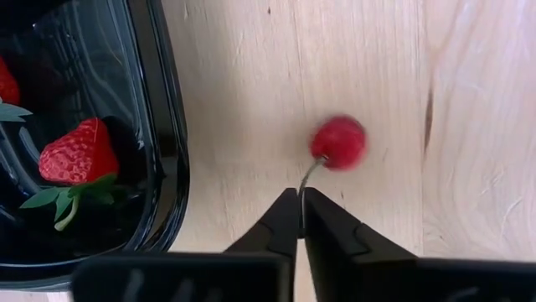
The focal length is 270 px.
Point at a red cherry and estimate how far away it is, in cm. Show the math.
Pixel: (339, 139)
Edge pixels: (320, 126), (360, 160)
Apparent span = sqrt((360 - 320)^2 + (160 - 126)^2) = 52 px
Actual span ≈ 2.2 cm
Depth = focal length * actual span / apparent span = 270 * 2.2 / 52 = 11.4 cm
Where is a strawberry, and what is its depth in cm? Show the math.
Pixel: (77, 160)
Edge pixels: (67, 133), (83, 182)
Apparent span = sqrt((83 - 67)^2 + (182 - 133)^2) = 52 px
Actual span ≈ 2.4 cm
Depth = focal length * actual span / apparent span = 270 * 2.4 / 52 = 12.5 cm
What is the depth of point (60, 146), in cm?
11.8
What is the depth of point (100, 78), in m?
0.131
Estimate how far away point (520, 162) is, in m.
0.108
